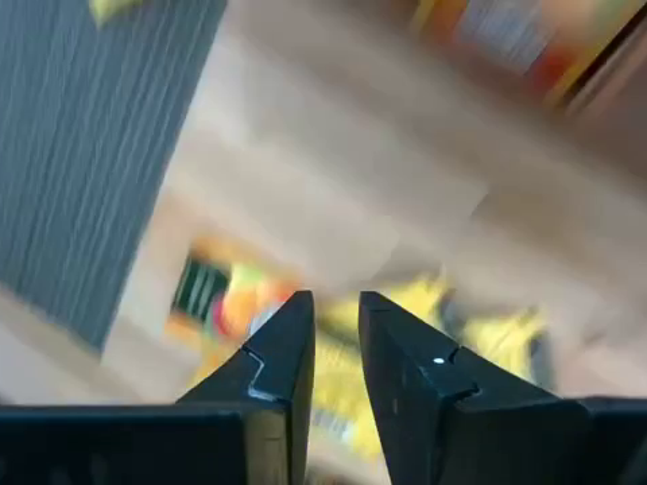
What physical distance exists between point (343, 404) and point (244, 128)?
15.3cm

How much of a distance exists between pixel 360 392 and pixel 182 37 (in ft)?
0.670

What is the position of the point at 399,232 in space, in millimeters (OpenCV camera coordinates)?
(36, -5, 214)

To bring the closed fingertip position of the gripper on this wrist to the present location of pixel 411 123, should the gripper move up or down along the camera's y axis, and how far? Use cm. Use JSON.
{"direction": "up", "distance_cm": 7.3}

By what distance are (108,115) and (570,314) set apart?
0.852 ft

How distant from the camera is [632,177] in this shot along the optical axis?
0.184m

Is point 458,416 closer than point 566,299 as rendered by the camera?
Yes

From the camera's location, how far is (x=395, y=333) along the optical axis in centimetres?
8.1

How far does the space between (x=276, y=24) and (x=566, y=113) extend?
0.134 metres

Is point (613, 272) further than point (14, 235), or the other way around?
point (14, 235)

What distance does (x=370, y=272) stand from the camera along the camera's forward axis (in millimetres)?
223

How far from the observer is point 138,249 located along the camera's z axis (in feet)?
0.847

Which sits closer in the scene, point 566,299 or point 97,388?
point 566,299

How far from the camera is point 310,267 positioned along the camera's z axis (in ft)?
0.757

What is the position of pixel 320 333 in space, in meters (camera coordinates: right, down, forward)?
(-0.002, 0.047, 0.224)

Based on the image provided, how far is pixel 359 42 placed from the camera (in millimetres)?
199

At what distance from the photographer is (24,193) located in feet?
0.894

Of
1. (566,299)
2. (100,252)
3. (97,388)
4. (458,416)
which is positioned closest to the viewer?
(458,416)

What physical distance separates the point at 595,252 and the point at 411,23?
0.127m

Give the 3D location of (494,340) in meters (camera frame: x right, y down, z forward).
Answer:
(0.079, 0.046, 0.209)

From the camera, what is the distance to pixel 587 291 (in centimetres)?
19.9

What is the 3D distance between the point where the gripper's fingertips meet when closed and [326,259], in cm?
11.8

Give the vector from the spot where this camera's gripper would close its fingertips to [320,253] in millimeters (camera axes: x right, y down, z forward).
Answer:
(-7, -13, 118)

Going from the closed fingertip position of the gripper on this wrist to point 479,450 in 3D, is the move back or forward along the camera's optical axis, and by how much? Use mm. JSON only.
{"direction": "back", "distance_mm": 56}

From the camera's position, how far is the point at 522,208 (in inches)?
7.78

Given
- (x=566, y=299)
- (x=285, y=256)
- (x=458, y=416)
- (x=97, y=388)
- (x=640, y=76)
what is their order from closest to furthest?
(x=458, y=416) → (x=640, y=76) → (x=566, y=299) → (x=285, y=256) → (x=97, y=388)

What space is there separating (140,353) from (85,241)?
3.13 inches
